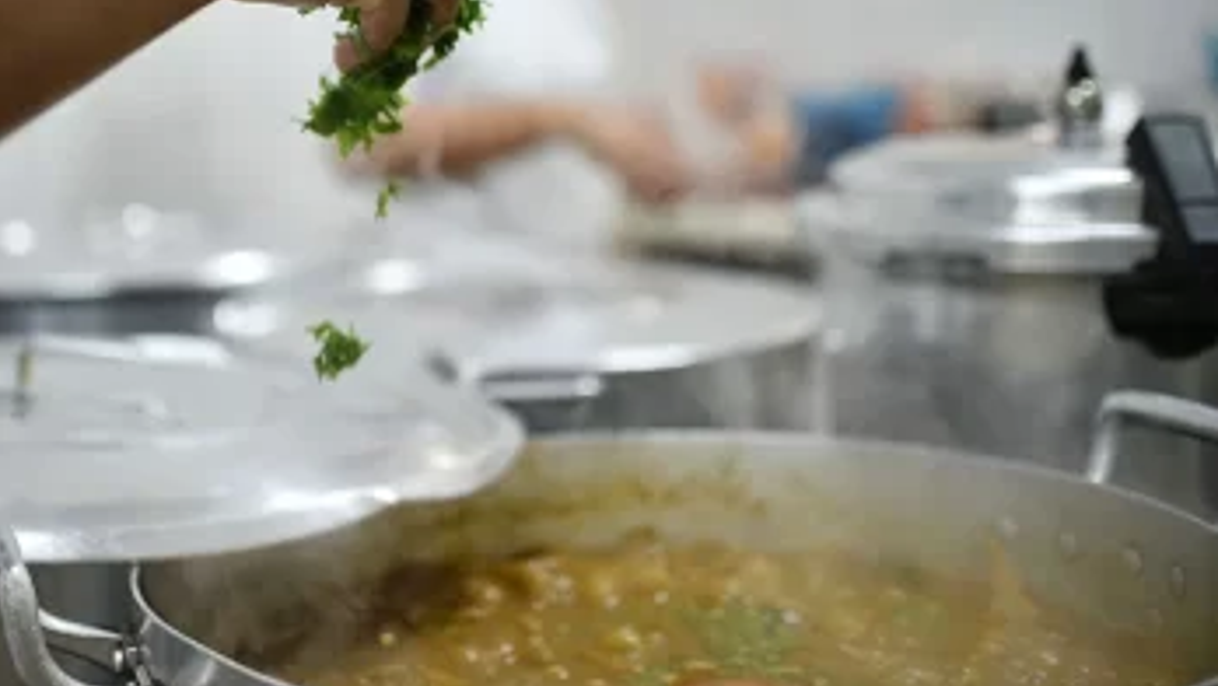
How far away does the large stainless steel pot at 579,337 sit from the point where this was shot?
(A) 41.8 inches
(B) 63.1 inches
(B) 63.1 inches
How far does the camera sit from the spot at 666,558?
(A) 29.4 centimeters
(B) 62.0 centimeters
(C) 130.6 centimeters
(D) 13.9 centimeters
(C) 130.6 centimeters
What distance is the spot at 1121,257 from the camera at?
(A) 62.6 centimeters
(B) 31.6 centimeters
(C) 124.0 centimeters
(C) 124.0 centimeters
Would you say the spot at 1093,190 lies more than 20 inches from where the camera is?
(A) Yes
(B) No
(A) Yes
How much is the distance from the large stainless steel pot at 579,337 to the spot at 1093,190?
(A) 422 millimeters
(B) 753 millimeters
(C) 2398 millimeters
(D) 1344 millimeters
(A) 422 millimeters
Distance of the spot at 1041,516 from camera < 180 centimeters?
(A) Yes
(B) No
(A) Yes
